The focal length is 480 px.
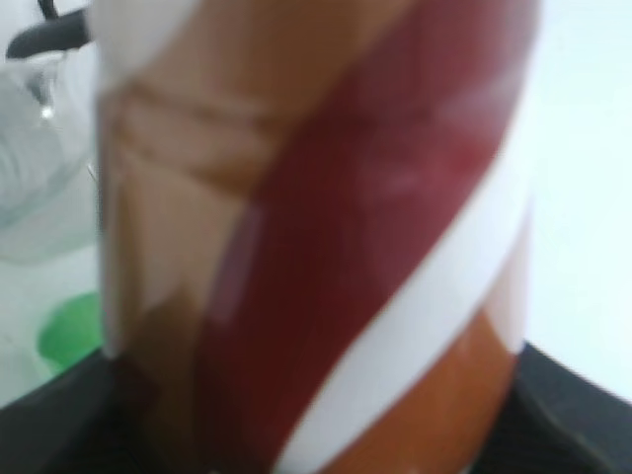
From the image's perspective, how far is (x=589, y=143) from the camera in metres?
0.40

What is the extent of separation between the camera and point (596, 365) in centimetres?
43.0

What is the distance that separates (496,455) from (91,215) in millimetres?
268

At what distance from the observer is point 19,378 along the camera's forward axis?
28.1cm

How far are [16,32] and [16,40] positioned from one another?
0.039 feet

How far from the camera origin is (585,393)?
7.3 cm

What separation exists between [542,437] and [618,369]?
0.45 m

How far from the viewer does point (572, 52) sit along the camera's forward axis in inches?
15.70

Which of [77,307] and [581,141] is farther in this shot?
[581,141]

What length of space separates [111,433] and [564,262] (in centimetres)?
42.8

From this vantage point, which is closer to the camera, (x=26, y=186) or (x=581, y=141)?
(x=26, y=186)

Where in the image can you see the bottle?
[316,238]

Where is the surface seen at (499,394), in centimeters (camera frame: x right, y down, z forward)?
(2.7, 2.6, 7.3)

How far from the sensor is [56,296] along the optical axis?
1.068 feet

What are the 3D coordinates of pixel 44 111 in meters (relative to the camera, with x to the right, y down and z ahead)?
(-0.103, -0.041, 0.184)

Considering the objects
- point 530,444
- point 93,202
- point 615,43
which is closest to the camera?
point 530,444

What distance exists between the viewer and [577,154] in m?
0.40

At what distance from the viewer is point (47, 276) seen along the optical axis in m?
0.32
